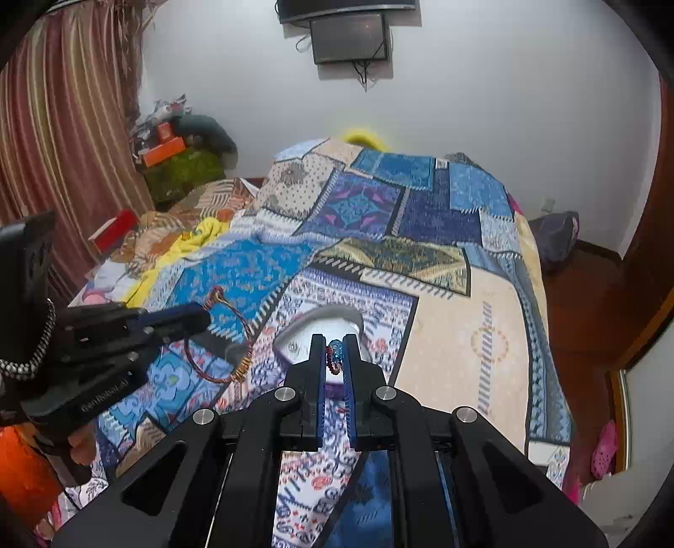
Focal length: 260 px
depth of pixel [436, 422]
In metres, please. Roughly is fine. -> Around 0.07 m.
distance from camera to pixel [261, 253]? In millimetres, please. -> Around 466 mm.
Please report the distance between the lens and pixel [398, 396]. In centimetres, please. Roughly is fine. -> Around 8 cm.
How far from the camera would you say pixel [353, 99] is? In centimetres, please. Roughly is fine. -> Around 118 cm.
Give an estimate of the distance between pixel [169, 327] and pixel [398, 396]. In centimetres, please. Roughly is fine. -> Around 14 cm.
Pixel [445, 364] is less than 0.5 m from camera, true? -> Yes.
